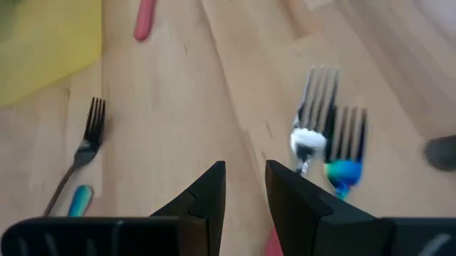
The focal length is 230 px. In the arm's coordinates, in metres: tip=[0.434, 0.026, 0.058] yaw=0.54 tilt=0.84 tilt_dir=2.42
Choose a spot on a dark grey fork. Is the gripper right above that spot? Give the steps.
Dark grey fork: pixel (90, 143)
Where the gripper would land: (270, 191)
Error right in the picture ≈ -0.170 m
Error up in the picture ≈ 0.053 m
Picture right, in the arm's axes = (cos(yaw), sin(yaw)) = (cos(0.54), sin(0.54)) = (0.858, 0.514)
Picture up, in the arm's axes = (-sin(yaw), cos(yaw)) = (-0.514, 0.858)
Move = error right * picture right + error up * picture up = -0.170 * (0.858, 0.514) + 0.053 * (-0.514, 0.858) = (-0.173, -0.042) m
Goal = tip + move = (0.434, 0.026) + (-0.173, -0.042) = (0.261, -0.016) m
Distance to move = sqrt((-0.173)^2 + (-0.042)^2) = 0.178 m
Lined up (within 0.02 m)? 0.178 >= 0.02, so no
